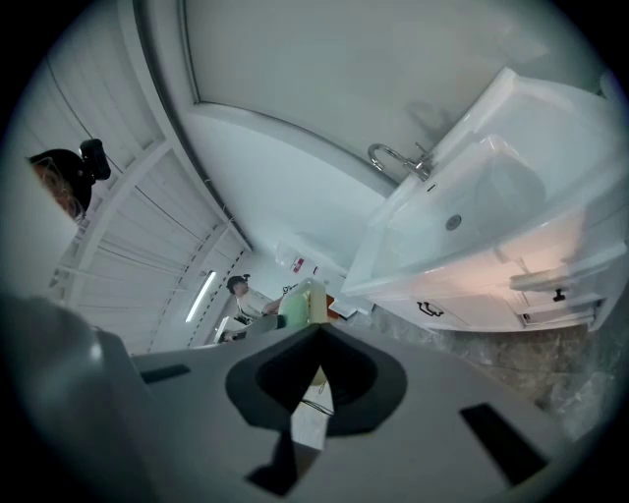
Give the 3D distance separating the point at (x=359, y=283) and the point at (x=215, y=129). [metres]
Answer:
Around 1.434 metres.
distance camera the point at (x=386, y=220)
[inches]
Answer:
It's about 28.9 inches away.
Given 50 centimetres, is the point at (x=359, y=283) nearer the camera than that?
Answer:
no
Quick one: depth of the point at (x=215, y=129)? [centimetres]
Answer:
Roughly 79.9 centimetres from the viewpoint.
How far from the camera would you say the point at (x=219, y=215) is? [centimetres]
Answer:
Roughly 225.3 centimetres.
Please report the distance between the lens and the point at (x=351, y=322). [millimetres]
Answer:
Maybe 2058 millimetres.
